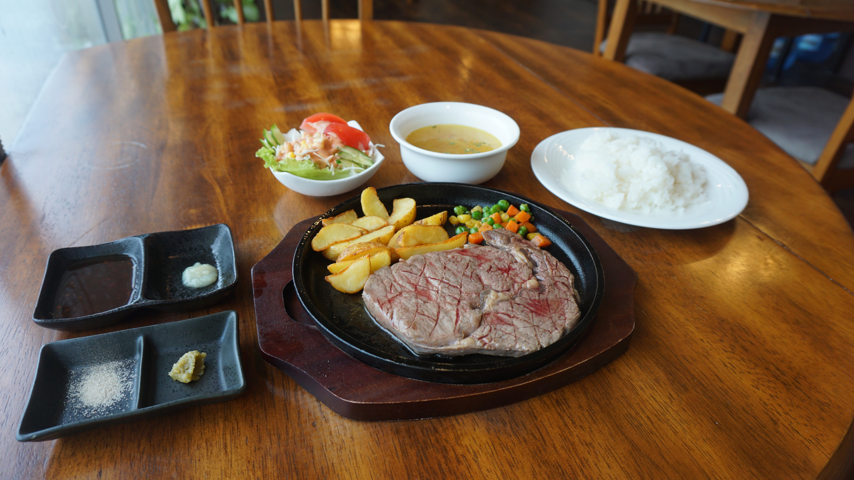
[request] What's the biggest dimension of the plate of white rice at (x=639, y=178)?
(1) 21.8 cm
(2) 33.0 cm
[reply] 1
[request] For this photo, is the steak at (x=476, y=299) or the plate of white rice at (x=639, y=178) closer to the camera?
(1) the steak
(2) the plate of white rice
[reply] 1
[request] What depth would a depth sensor at the camera report for the black rectangular dish at (x=130, y=375)?
(1) 37.9 cm
(2) 62.0 cm
[reply] 1
[request] how long is the black rectangular dish at (x=130, y=375) actually, not in the image
(1) 15.0 cm
(2) 90.4 cm
(3) 27.3 cm
(4) 49.6 cm
[reply] 1
